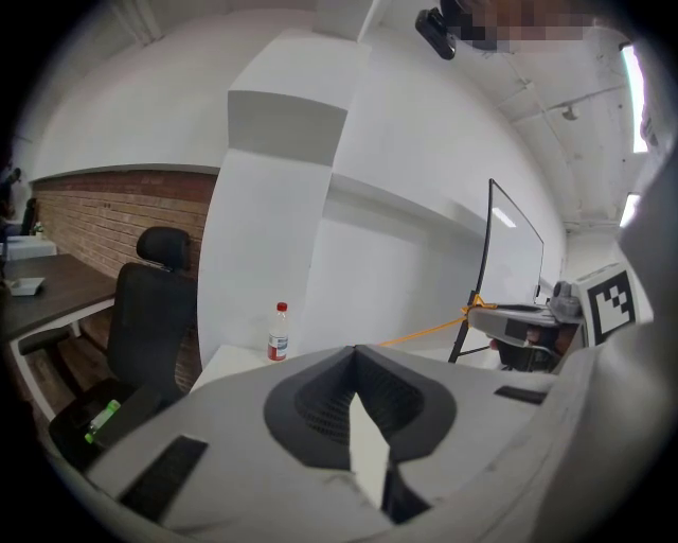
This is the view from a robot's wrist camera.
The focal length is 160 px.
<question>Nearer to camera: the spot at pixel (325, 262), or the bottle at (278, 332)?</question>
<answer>The bottle at (278, 332)</answer>
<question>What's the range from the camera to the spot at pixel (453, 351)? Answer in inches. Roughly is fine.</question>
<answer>~23 in</answer>
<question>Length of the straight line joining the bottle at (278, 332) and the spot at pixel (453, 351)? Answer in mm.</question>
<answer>~721 mm</answer>
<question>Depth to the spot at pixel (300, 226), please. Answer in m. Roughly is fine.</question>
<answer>~0.49 m</answer>
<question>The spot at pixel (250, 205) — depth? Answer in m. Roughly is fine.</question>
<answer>~0.45 m</answer>
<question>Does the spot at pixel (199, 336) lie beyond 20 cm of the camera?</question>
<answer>Yes</answer>
